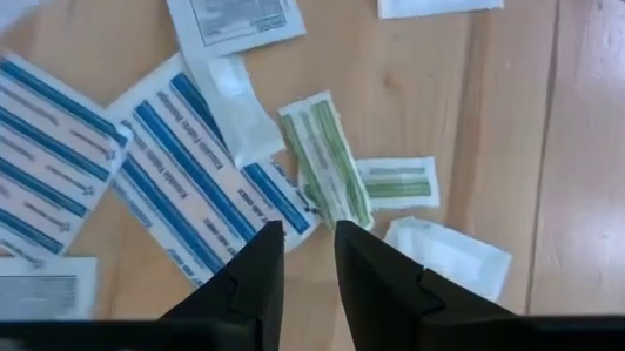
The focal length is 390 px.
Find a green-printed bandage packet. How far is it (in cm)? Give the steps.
Position in the image: (313, 130)
Opposite edges: (304, 176), (352, 158)
Size in the image = √((352 - 304)² + (176 - 158)²) = 51 px
Real size ≈ 2.2 cm
Distance from the camera = focal length × real size / size in the image = 390 × 2.2 / 51 = 16.8 cm
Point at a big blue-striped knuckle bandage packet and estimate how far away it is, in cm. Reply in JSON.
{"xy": [20, 166], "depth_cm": 14.2}
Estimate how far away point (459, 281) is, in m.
0.166
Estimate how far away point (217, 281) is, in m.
0.071
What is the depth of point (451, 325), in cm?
5.6
